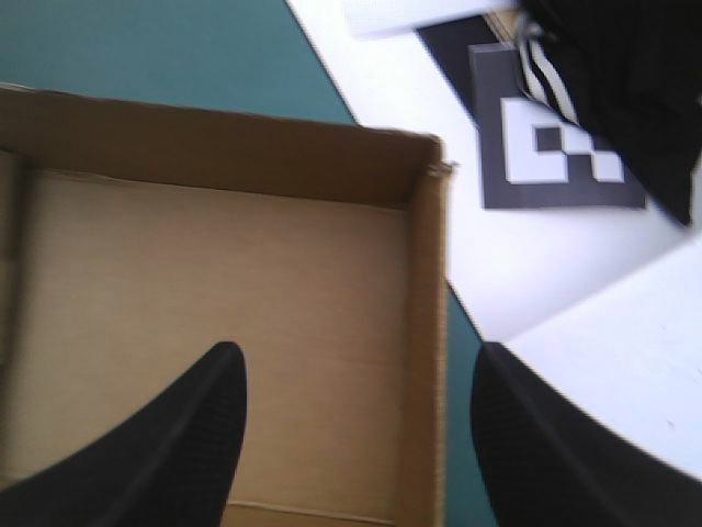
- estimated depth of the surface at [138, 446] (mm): 78
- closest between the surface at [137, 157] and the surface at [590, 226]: surface at [137, 157]
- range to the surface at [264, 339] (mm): 317
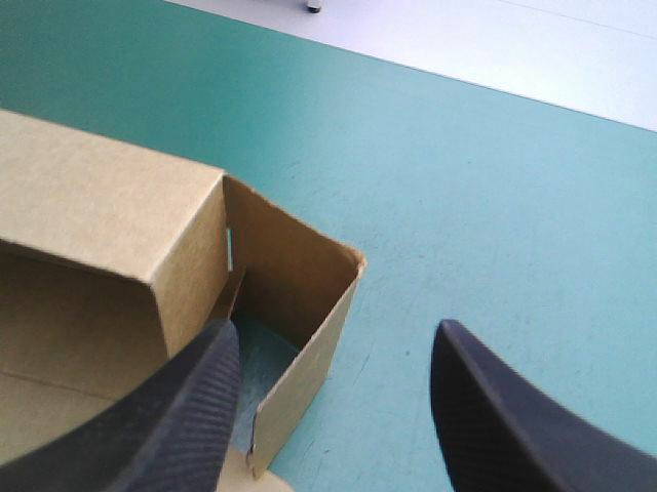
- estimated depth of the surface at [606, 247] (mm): 549
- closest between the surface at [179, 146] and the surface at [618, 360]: surface at [618, 360]
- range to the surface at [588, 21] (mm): 796
